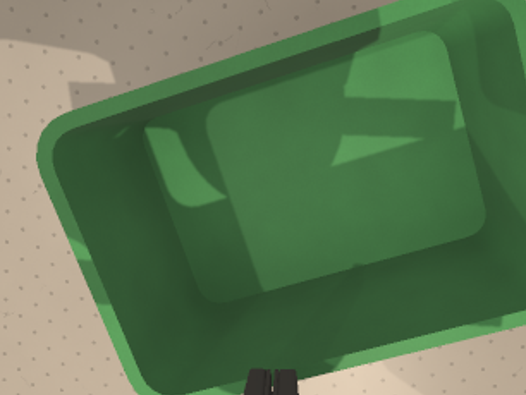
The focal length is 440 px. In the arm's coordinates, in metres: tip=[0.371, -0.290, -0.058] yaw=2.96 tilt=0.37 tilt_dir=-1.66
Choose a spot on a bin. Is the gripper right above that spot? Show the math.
Bin: pixel (322, 198)
Spot straight below the gripper: (275, 375)
Error right in the image: about 0.014 m
Error up in the image: about 0.042 m
Image right, in the arm's axes = (cos(yaw), sin(yaw)) = (cos(2.96), sin(2.96)) = (-0.984, 0.181)
Image up, in the arm's axes = (-sin(yaw), cos(yaw)) = (-0.181, -0.984)
Move = error right * image right + error up * image up = 0.014 * (-0.984, 0.181) + 0.042 * (-0.181, -0.984) = (-0.021, -0.039) m
New position = tip + move = (0.371, -0.290) + (-0.021, -0.039) = (0.350, -0.329) m
Distance to move = sqrt((-0.021)^2 + (-0.039)^2) = 0.044 m
Lined up (within 0.02 m)? 0.044 >= 0.02, so no
